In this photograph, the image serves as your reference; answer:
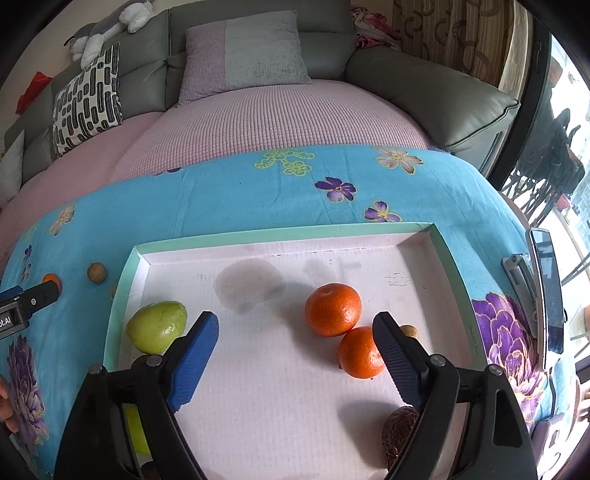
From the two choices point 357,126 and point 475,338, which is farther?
point 357,126

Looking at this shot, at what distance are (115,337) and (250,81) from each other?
665 millimetres

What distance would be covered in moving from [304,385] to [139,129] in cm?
81.7

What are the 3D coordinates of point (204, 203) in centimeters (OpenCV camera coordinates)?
(-10.3, -5.8, 24.4)

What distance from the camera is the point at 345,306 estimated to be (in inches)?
5.46

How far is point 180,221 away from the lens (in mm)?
231

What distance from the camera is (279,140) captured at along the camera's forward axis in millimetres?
341

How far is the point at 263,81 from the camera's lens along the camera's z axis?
503 millimetres

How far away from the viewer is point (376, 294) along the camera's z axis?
0.575ft

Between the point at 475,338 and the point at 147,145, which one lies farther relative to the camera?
the point at 147,145

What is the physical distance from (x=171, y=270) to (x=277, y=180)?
15.9 centimetres

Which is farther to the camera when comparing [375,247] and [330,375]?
[375,247]

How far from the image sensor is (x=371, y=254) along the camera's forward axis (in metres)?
0.198

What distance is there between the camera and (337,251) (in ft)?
0.655

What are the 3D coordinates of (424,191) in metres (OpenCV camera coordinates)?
(0.170, -0.081, 0.252)

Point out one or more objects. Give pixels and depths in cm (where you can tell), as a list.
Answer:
- tiny brown fruit (409, 331)
- green fruit (157, 327): 13.1 cm
- loose mandarin (52, 278)
- dark wrinkly passion fruit (400, 432): 9.5 cm
- phone (549, 288)
- small brown fruit (97, 272)

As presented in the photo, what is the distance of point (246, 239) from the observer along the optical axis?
184 millimetres

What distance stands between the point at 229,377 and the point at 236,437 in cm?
4.6
